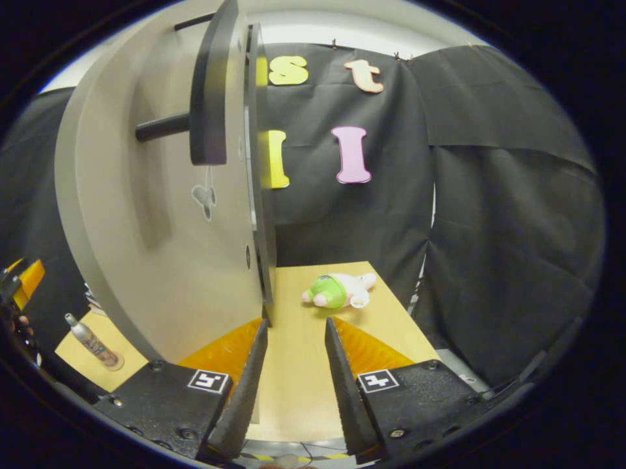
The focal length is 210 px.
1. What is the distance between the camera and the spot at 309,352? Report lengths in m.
The spot at 309,352 sits about 0.448 metres away.
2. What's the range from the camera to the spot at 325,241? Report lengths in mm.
The depth is 1025 millimetres.
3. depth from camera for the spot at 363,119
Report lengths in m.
0.857 metres.
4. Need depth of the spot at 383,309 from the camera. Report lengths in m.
The spot at 383,309 sits about 0.598 metres away.
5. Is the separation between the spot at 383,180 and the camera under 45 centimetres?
No.
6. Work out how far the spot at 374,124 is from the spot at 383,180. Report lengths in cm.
They're about 32.4 centimetres apart.
